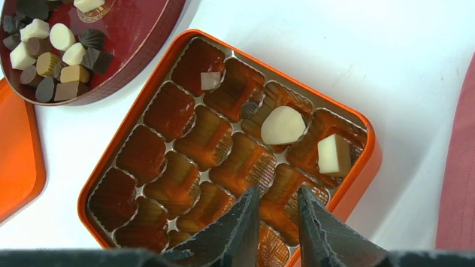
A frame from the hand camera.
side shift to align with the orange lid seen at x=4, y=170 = left: 341mm
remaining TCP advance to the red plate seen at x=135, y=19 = 275mm
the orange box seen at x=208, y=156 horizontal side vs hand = left
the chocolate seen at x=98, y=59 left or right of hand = left
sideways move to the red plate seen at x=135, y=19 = left: 166mm
